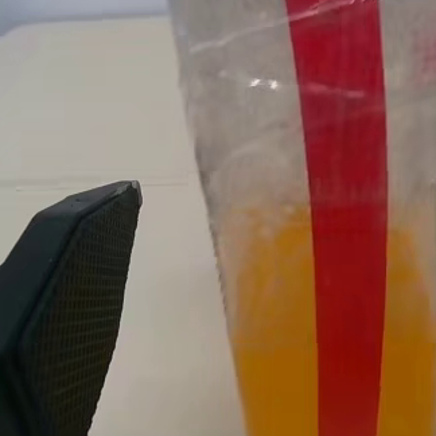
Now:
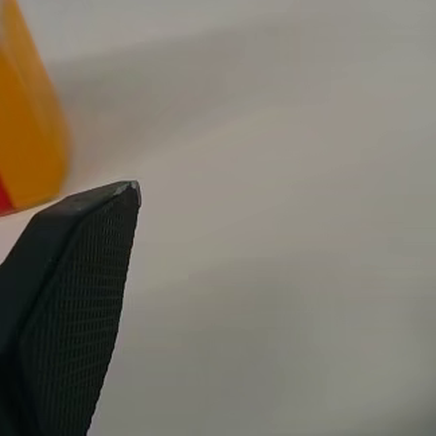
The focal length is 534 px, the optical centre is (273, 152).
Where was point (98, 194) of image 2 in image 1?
on the gripper
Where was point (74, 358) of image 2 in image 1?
on the gripper
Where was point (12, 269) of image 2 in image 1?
on the gripper
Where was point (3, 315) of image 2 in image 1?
on the gripper
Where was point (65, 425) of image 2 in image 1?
on the gripper
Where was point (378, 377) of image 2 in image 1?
out of view
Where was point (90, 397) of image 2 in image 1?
on the gripper
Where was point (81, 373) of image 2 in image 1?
on the gripper
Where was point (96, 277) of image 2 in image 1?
on the gripper
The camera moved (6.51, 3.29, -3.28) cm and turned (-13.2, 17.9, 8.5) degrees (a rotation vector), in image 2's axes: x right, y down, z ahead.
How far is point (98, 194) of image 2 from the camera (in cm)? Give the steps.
In image 1: it moves with the camera, so can't triangulate
Depth ≈ 9.0 cm
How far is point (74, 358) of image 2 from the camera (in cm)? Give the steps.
In image 1: it moves with the camera, so can't triangulate
Depth ≈ 7.0 cm
